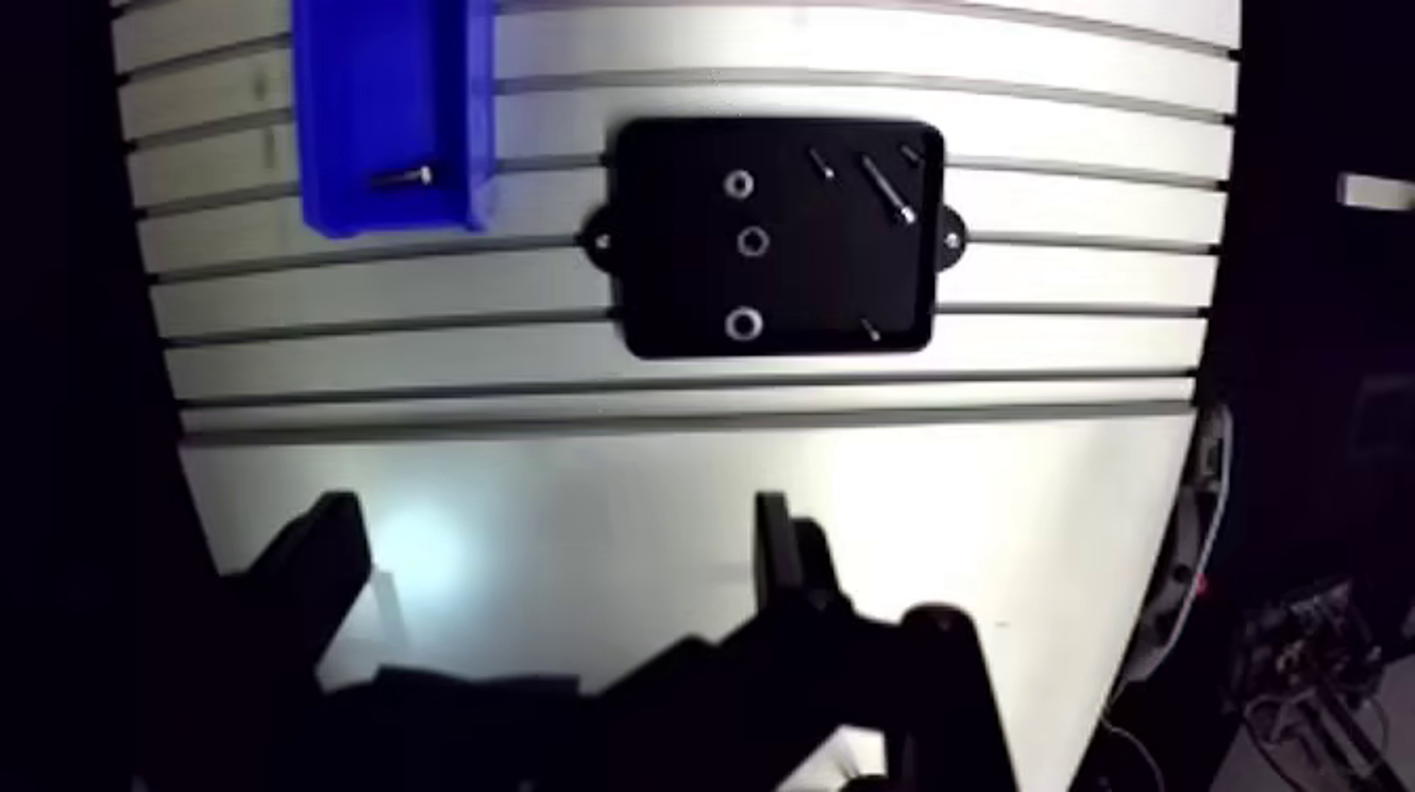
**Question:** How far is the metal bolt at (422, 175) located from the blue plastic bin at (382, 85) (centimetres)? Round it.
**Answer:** About 7 cm

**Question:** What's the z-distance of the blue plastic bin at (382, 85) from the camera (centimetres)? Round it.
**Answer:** About 44 cm

